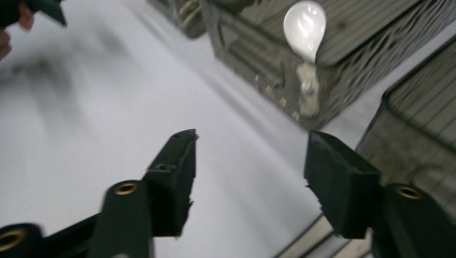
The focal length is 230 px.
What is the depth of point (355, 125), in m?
0.195
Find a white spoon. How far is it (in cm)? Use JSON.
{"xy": [304, 20], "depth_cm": 24.6}
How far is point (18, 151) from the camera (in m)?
0.252
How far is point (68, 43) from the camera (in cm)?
35.3
